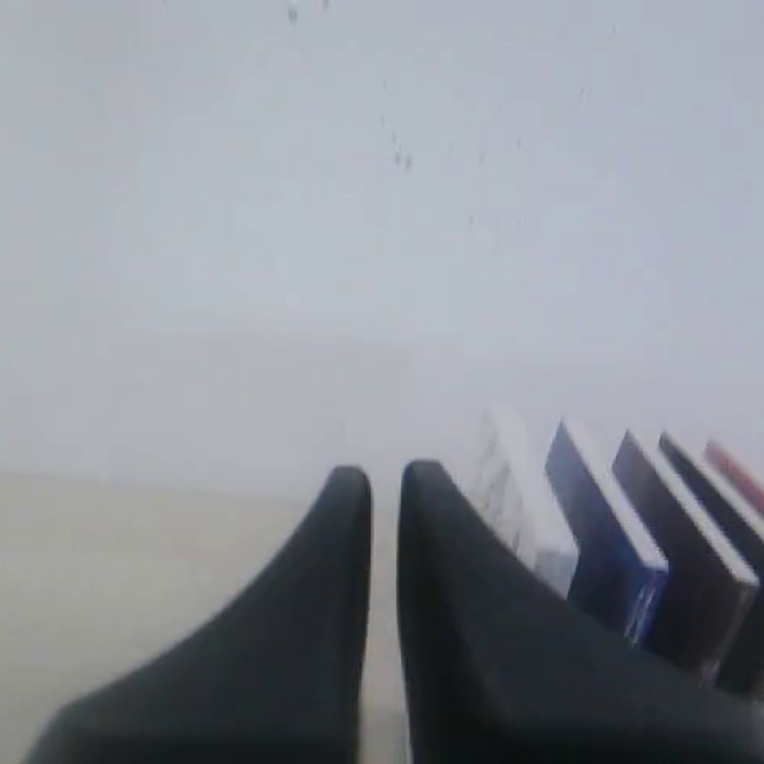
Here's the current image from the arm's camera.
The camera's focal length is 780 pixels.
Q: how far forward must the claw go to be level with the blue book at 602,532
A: Roughly 197 mm.
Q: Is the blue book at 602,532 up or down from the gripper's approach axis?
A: Down.
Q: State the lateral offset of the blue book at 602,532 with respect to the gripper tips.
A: 95 mm right.
